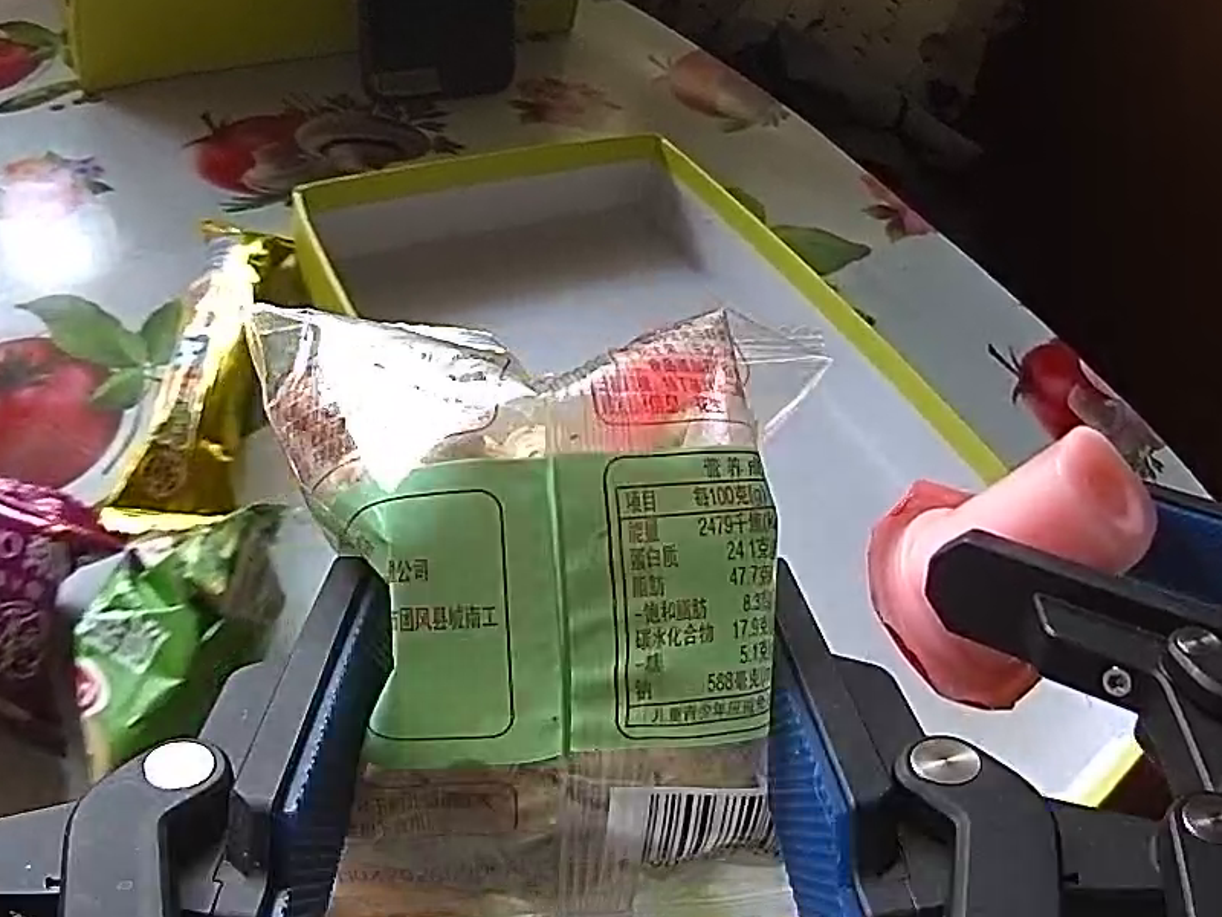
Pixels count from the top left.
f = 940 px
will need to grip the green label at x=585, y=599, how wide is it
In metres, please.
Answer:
0.040 m
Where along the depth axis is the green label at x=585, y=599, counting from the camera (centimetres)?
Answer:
9.0 cm
